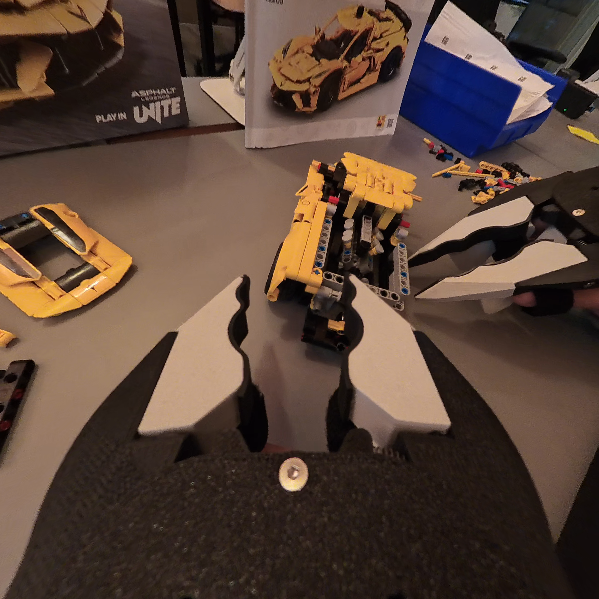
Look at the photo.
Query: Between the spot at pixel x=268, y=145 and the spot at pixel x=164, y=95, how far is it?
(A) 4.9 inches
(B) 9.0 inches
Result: A
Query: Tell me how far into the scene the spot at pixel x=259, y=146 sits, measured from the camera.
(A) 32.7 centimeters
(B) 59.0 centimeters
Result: A
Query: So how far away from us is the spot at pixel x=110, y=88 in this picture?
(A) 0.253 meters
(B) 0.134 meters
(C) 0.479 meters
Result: A
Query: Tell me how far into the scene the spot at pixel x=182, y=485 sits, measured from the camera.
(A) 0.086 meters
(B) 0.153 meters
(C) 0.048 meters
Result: C
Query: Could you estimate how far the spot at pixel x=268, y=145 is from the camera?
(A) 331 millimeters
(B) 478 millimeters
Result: A
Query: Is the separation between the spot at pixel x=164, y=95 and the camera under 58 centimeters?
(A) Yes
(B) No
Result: A
